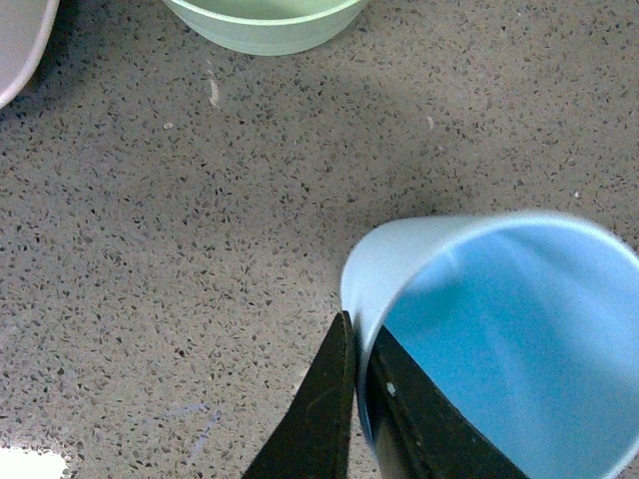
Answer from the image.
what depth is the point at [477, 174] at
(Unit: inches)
Around 7.3 in
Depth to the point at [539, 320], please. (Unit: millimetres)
Around 125 mm
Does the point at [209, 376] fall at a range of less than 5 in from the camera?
No
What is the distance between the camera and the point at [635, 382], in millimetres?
Around 95 mm
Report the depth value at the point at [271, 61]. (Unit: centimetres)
Around 17.7 cm
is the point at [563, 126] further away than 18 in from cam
No
